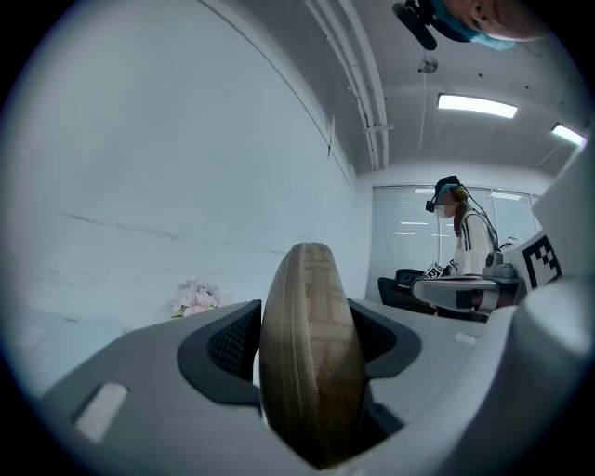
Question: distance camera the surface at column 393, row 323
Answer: 6 cm.

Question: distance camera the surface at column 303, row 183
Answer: 87 cm.

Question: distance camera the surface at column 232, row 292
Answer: 50 cm.

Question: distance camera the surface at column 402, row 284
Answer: 79 cm.

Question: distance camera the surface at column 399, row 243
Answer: 184 cm.

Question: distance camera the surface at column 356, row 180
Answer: 224 cm.

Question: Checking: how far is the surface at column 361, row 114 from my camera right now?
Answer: 120 cm.

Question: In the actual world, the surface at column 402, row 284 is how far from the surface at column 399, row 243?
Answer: 133 cm.

